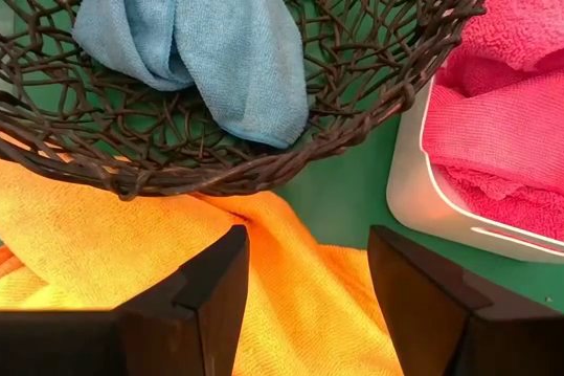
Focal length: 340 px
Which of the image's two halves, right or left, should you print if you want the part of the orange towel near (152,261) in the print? left
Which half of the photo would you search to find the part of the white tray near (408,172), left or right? right
